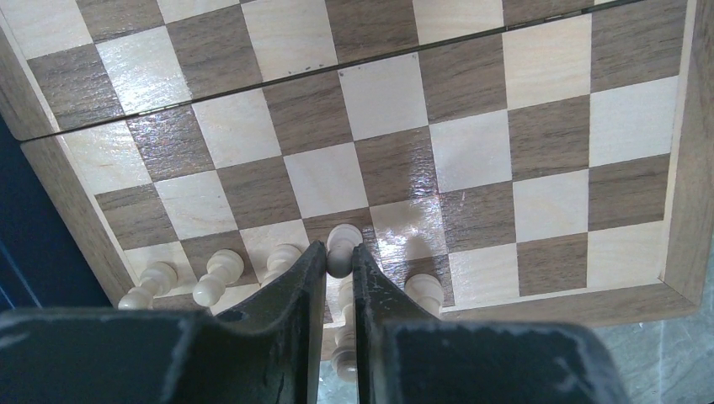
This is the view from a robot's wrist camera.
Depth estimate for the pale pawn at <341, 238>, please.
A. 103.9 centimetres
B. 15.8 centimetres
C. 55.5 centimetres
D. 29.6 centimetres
B. 15.8 centimetres
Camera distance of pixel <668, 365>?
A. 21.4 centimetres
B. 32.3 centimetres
A. 21.4 centimetres
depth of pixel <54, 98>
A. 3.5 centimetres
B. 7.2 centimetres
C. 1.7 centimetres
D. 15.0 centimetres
D. 15.0 centimetres
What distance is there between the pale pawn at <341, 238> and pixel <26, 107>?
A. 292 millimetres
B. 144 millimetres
B. 144 millimetres
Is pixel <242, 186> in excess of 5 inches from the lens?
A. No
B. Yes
B. Yes
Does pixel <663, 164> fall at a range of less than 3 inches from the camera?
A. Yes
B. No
B. No
